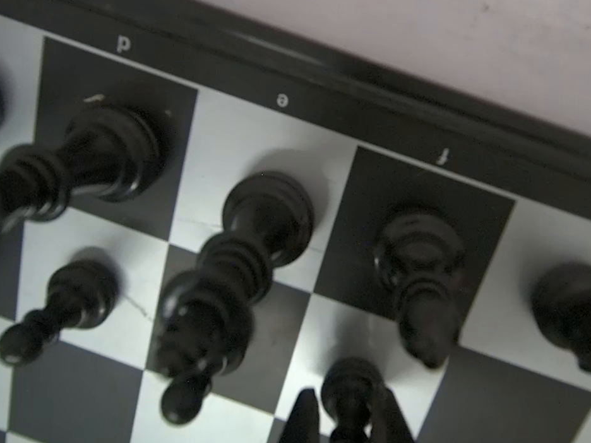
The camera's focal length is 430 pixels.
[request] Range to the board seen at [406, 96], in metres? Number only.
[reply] 0.08
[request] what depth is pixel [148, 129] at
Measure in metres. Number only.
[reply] 0.09
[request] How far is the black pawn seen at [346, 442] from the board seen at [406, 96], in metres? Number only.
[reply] 0.07
